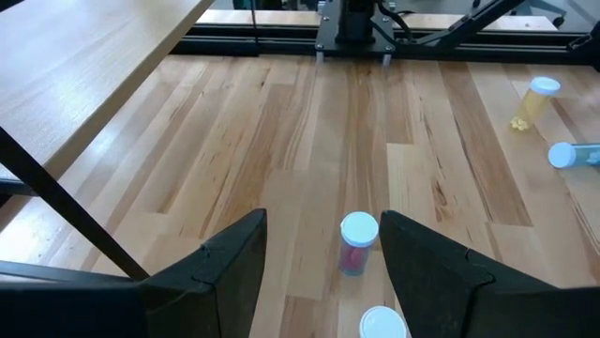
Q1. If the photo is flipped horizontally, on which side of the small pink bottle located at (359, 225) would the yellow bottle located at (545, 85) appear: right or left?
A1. left

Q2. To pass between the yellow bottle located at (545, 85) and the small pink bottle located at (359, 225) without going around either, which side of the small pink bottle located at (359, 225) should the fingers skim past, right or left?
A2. right

